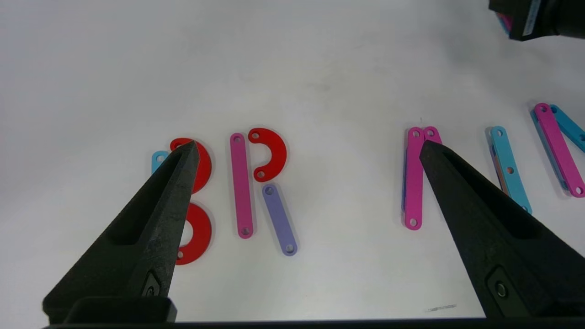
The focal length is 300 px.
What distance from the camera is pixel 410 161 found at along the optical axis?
0.368m

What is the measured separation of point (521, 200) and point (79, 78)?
59.1 cm

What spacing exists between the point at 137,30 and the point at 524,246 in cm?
48.5

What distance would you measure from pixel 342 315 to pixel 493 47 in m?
0.432

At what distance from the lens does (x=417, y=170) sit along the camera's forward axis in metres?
0.366

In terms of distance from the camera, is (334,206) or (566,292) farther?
(334,206)

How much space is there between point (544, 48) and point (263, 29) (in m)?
0.418

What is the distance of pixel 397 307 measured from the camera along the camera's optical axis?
0.331m

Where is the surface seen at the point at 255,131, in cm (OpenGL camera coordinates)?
(-4.3, 3.9, -37.7)

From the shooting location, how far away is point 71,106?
1.246ft

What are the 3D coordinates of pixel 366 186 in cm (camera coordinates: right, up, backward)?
(9.6, -3.0, -36.7)

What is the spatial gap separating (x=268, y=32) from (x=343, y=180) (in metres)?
0.238

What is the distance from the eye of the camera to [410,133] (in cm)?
37.8

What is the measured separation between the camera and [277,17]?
0.431 m

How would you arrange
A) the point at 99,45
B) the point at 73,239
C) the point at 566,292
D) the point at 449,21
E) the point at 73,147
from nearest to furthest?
the point at 566,292
the point at 73,239
the point at 73,147
the point at 99,45
the point at 449,21

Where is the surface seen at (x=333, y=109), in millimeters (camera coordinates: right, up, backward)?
(59, 70, -394)

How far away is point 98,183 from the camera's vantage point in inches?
13.96

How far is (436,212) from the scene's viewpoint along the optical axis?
36.1cm

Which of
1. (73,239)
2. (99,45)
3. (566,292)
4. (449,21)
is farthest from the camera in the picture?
(449,21)

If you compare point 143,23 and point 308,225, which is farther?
point 143,23

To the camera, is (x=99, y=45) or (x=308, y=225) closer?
(x=308, y=225)

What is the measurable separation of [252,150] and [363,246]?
0.584ft

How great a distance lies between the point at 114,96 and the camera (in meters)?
0.386
